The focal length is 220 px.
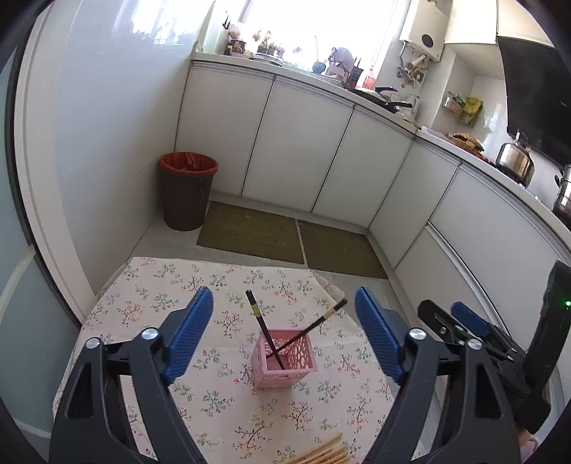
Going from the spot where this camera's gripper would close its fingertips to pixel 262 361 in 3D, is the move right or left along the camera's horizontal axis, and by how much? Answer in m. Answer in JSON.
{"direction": "left", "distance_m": 0.031}

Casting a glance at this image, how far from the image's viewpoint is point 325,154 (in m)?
1.050

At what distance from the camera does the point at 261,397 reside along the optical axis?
29.1 cm

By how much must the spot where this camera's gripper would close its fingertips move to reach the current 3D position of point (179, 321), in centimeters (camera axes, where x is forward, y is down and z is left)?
(-4.6, 0.5, 4.7)

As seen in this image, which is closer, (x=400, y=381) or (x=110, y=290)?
(x=400, y=381)

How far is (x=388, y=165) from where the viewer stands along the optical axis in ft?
3.592

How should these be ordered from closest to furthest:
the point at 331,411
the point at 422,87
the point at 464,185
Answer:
the point at 331,411, the point at 464,185, the point at 422,87

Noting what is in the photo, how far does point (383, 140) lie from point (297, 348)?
108.5 cm

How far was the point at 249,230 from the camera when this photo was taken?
109.6cm

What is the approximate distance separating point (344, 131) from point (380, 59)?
932 millimetres

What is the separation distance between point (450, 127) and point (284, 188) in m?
1.317

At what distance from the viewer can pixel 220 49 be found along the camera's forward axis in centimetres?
93.5

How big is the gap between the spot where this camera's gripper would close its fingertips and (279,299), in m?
0.358

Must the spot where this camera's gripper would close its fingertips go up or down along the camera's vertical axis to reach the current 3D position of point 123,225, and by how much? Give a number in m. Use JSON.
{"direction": "up", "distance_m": 0.061}

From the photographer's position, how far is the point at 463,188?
671 mm

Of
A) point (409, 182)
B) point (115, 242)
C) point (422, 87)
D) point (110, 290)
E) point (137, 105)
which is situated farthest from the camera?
point (422, 87)

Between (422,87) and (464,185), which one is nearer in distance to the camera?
(464,185)

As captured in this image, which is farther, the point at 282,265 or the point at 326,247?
the point at 326,247

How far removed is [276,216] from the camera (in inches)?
50.11

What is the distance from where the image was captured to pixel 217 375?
0.987ft

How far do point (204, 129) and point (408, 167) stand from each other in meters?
1.077

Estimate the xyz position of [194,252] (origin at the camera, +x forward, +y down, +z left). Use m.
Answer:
(0.856, 0.080, 0.375)

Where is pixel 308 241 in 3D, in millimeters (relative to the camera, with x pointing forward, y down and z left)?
(1177, 43, -121)

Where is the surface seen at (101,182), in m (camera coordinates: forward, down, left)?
(0.434, -0.139, 0.505)

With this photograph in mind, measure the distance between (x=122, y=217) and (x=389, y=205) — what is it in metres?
1.300

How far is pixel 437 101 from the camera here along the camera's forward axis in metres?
1.074

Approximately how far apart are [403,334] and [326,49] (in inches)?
69.95
